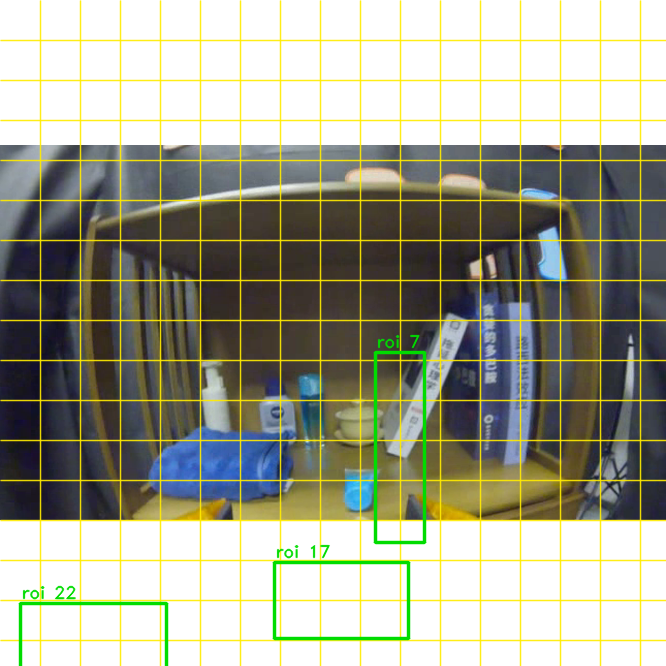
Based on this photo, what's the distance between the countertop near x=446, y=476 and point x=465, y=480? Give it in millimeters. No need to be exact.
29 millimeters
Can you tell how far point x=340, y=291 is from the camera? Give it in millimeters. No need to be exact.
650 millimeters
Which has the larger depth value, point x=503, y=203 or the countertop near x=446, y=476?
the countertop near x=446, y=476
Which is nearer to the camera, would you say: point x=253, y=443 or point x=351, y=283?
point x=253, y=443
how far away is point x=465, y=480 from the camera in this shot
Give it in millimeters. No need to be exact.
372 millimeters
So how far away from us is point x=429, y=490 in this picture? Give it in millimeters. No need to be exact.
356 millimeters
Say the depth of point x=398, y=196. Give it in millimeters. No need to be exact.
326 millimeters
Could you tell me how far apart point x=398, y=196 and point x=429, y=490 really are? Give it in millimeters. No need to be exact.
386 millimeters
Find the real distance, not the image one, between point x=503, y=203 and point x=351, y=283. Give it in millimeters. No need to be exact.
368 millimeters
